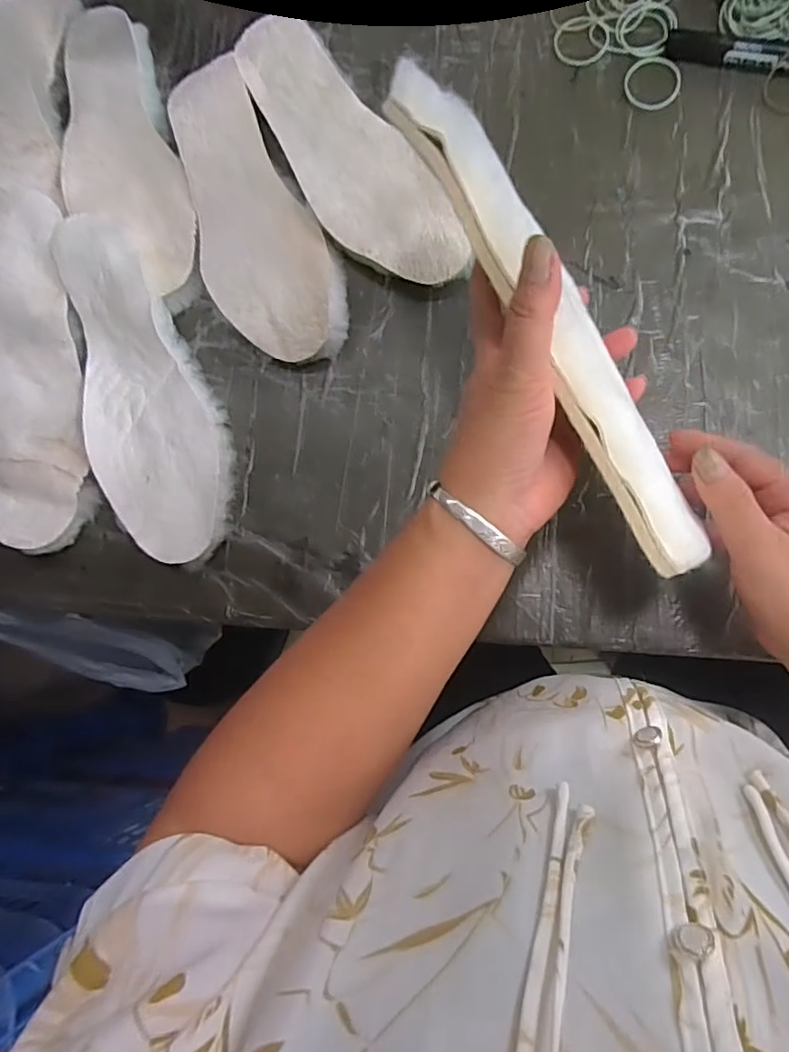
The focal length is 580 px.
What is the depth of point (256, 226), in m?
0.446
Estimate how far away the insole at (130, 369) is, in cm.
44.6
